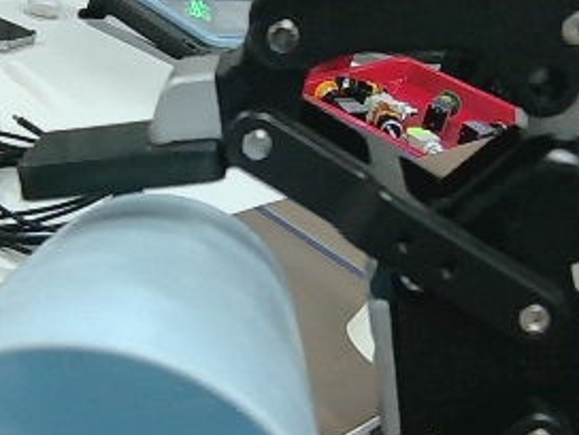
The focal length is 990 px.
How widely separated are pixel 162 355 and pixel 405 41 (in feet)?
0.222

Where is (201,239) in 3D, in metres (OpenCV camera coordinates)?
(-0.017, 0.004, 0.189)

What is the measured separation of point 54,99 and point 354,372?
23.42 inches

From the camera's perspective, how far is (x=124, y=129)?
0.181 m

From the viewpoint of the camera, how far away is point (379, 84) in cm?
139.2

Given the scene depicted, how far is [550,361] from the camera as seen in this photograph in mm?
184

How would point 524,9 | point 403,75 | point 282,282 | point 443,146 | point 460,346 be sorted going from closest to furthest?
point 524,9, point 460,346, point 282,282, point 443,146, point 403,75

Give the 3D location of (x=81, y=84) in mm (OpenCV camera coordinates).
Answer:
(-255, -164, 1201)

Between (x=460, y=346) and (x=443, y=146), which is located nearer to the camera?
(x=460, y=346)

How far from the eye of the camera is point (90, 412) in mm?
203

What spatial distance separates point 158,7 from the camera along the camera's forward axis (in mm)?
1446

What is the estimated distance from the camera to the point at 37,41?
1.289 metres

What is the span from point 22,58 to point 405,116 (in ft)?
1.644

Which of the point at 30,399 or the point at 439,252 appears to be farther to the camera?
the point at 30,399

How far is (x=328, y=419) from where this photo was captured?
0.648 m

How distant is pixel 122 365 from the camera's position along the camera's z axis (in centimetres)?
21.6
